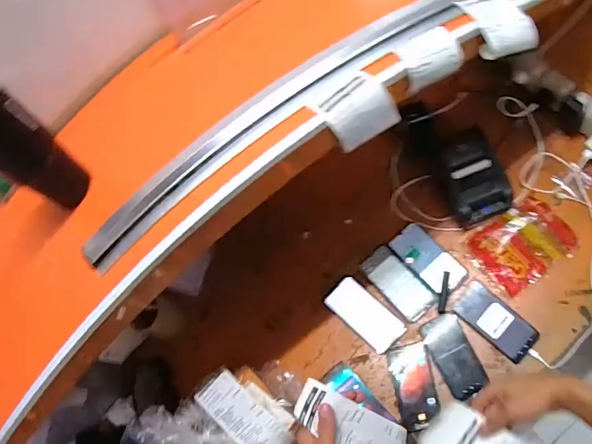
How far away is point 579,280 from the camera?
2.177 ft

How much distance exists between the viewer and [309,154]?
511 millimetres

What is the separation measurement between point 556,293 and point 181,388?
79.0 centimetres

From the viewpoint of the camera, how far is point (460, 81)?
0.891m

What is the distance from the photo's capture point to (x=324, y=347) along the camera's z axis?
2.610 ft

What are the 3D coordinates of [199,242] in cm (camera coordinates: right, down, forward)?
(-11.6, 2.1, 49.9)

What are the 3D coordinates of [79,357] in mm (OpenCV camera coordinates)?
(-294, 159, 485)

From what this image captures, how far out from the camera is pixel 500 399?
0.458m

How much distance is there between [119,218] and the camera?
0.488 metres

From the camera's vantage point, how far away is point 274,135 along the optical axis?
1.590 ft

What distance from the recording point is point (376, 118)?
495 mm

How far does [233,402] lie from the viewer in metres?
0.676

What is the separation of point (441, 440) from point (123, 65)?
2.566 ft

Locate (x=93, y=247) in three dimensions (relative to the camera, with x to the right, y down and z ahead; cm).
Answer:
(-26.0, 2.2, 49.4)
